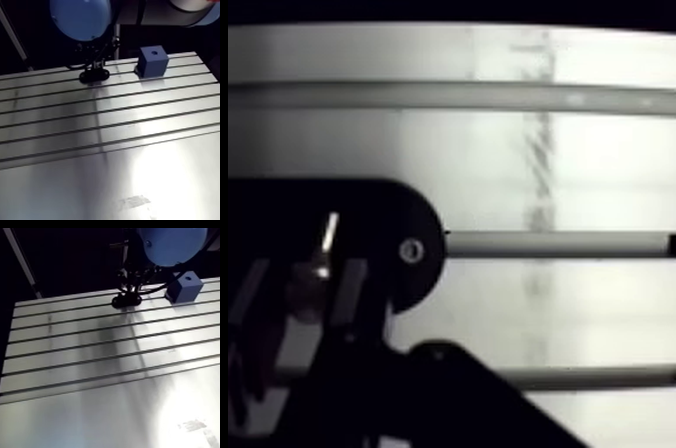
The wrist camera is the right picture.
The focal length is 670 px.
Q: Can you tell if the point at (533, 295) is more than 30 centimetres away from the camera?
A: no
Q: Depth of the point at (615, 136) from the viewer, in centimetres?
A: The camera is 22.1 centimetres from the point at (615, 136).
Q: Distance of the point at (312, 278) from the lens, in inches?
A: Maybe 6.9 inches.
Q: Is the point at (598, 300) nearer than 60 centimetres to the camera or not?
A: yes
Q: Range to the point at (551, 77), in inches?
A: The depth is 8.5 inches.
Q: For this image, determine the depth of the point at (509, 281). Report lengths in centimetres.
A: The camera is 22.9 centimetres from the point at (509, 281).
